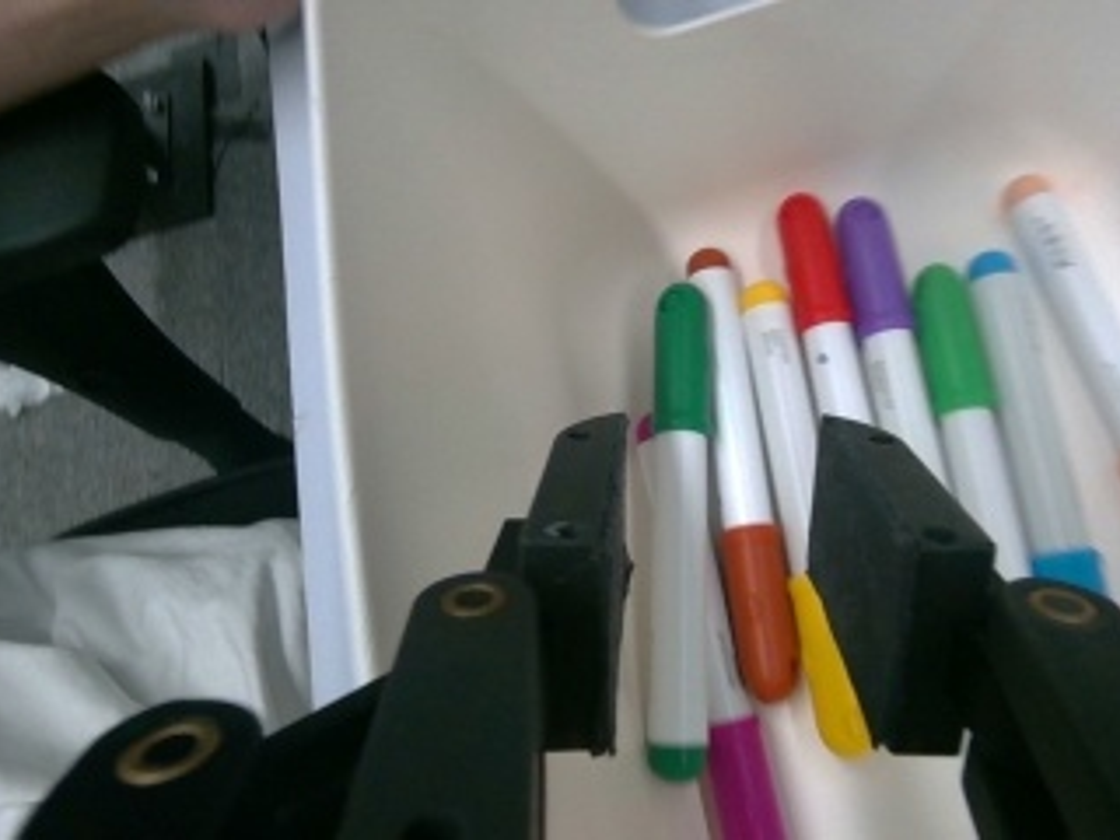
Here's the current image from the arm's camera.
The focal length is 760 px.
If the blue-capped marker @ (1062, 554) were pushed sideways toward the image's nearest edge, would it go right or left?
right

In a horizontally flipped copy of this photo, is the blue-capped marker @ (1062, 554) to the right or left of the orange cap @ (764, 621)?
left

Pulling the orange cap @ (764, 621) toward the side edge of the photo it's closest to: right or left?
right

